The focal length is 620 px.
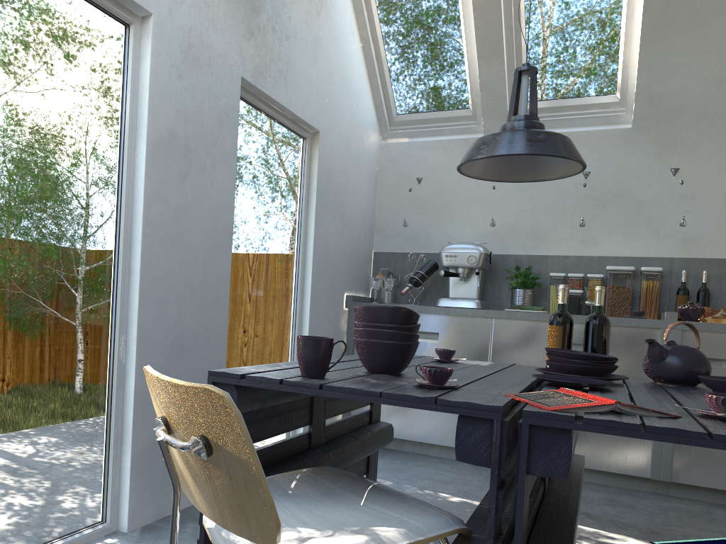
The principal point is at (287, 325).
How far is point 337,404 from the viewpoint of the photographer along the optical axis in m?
2.55

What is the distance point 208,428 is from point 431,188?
4.04m

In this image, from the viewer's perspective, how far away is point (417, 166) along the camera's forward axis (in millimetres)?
4900

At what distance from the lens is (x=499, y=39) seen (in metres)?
4.12

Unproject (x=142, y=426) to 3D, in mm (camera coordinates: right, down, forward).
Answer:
(-611, 426, 2607)

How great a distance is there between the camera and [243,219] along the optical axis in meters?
3.37

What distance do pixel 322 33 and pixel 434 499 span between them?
290cm

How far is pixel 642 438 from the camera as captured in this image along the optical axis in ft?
4.03

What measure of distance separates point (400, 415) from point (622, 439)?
1.39 meters

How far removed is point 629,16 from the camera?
387 centimetres

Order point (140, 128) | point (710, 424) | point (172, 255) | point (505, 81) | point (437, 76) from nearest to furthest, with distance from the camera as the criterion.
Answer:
point (710, 424) < point (140, 128) < point (172, 255) < point (505, 81) < point (437, 76)

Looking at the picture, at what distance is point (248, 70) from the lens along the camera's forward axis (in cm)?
318

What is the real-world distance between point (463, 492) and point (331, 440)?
137 centimetres

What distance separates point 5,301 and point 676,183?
417 centimetres

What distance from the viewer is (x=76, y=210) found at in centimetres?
233

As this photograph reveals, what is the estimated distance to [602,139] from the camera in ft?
14.1

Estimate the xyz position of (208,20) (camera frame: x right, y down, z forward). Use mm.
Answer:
(-342, -1398, 2850)

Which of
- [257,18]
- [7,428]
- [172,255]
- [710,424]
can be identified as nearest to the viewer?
[710,424]

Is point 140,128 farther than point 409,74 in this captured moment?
No

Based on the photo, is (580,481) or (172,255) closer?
(580,481)

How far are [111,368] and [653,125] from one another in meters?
3.90

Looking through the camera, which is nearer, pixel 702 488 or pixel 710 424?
pixel 710 424

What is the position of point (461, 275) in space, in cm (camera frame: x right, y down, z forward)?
(126, -35, 442)
